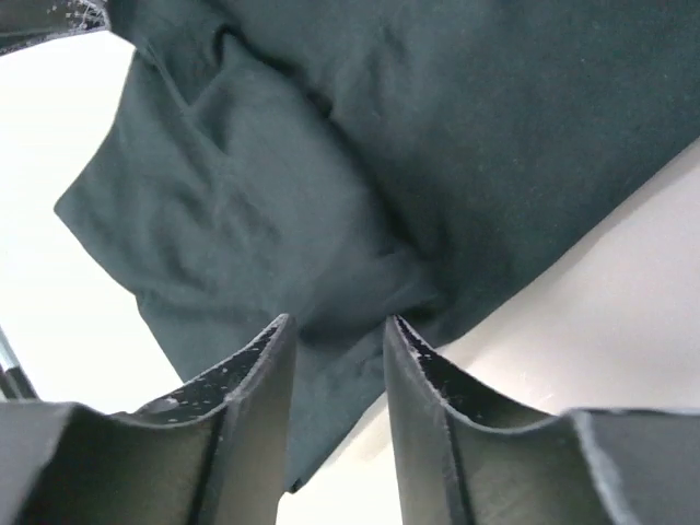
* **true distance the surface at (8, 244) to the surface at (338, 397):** 0.459 m
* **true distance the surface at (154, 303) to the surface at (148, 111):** 0.125 m
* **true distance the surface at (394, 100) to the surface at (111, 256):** 0.219 m
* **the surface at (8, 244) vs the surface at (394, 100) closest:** the surface at (394, 100)
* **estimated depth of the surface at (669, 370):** 0.145 m
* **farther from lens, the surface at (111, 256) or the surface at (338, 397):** the surface at (111, 256)
